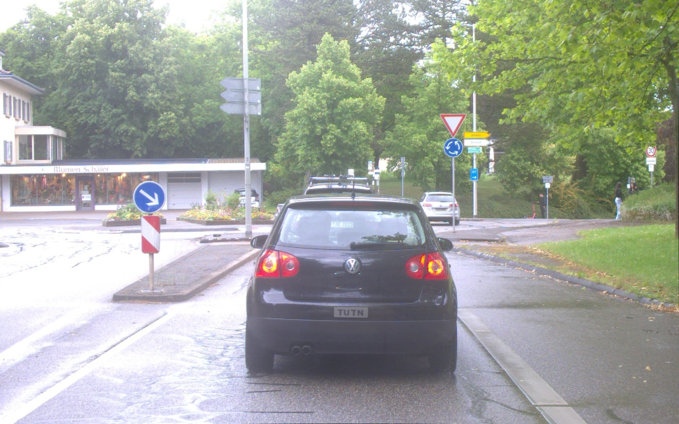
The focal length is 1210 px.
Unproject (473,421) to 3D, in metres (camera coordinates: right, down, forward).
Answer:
(0.90, 1.41, 8.03)

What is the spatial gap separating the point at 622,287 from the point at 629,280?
1.14 metres

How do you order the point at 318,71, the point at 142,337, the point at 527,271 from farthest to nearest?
the point at 318,71, the point at 527,271, the point at 142,337

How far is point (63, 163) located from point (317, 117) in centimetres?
1844

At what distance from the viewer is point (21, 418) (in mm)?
7946

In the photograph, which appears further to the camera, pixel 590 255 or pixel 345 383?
pixel 590 255

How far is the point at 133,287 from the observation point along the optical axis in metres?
18.6

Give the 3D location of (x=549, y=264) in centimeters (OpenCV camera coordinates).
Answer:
(405, 107, 2310)

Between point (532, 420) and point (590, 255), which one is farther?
point (590, 255)

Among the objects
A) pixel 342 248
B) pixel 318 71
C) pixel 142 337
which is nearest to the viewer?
pixel 342 248

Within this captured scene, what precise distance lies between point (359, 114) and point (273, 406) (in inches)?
2522

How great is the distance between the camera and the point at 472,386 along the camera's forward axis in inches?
369

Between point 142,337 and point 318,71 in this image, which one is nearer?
point 142,337

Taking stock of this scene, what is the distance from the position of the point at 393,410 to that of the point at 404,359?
33.0 inches

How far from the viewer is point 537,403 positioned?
28.7 ft

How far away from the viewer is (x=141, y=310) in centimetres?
1482

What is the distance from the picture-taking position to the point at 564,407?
8628mm

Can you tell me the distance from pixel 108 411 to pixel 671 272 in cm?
1271

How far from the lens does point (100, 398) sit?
8.71 m

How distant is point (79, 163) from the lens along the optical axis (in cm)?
7932

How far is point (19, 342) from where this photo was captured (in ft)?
39.2

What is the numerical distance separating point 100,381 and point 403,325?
244 cm

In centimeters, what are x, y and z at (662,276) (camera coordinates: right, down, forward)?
(493, 104, 1840)
